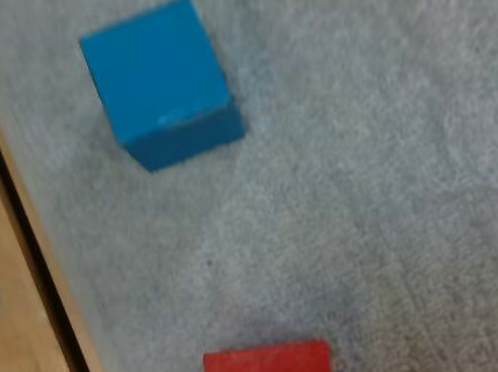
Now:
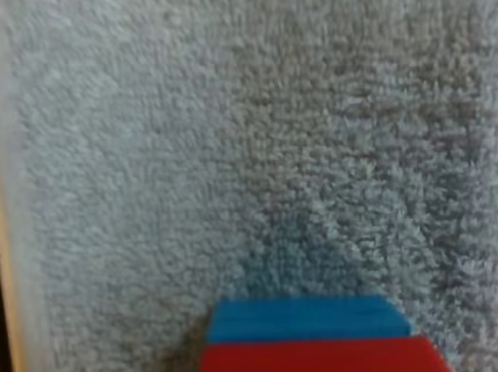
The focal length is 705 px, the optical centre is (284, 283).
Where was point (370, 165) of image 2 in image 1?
out of view
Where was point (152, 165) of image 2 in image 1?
[52, 13]
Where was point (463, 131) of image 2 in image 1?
out of view
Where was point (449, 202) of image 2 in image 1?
out of view
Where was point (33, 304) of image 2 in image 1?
[6, 116]
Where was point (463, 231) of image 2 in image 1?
out of view
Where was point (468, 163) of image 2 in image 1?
out of view
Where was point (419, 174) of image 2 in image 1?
out of view
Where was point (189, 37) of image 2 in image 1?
out of view
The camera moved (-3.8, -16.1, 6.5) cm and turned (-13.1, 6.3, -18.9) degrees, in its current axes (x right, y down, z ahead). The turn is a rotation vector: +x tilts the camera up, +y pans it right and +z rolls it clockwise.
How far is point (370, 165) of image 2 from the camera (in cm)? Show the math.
In image 1: out of view, so can't triangulate
Estimated depth ≈ 16.9 cm
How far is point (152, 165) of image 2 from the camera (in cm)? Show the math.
In image 1: (52, 13)
Lens distortion: small
Without the rotation = (52, 13) rotated by (13.1, -6.3, 18.9) degrees = (73, -298)
Shift in y = -298 - 165 = -463 px
Pixels from centre = -298 - 283 = -581 px
Depth = (focal length × move down - pixels from centre × move ahead) / shift = (705 × (-16.1) - (-581) × 6.5) / (-463) = (-11350.5 - (-3776.5)) / (-463) = -7574 / (-463) = 16.4 cm
